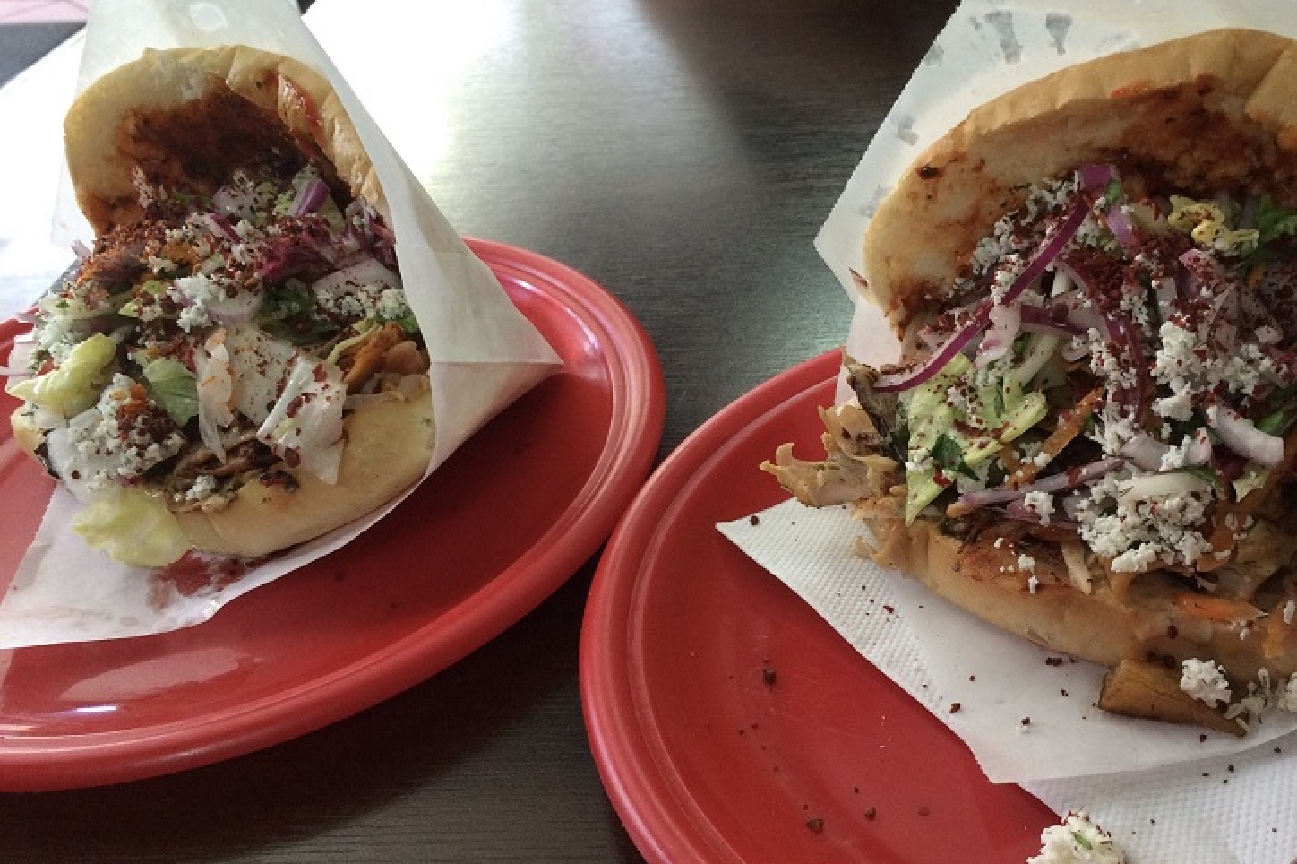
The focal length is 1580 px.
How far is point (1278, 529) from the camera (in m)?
0.318
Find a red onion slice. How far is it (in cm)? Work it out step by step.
Location: (1041, 484)
Edge pixels: (961, 504), (1124, 463)
Size in pixels = √((1124 − 961)² + (504 − 463)²) = 168 px
True size ≈ 3.5 cm
Distance from the camera = focal length × true size ÷ size in pixels = 1580 × 3.5 ÷ 168 = 32.9 cm
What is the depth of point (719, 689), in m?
0.341
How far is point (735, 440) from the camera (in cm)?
39.6
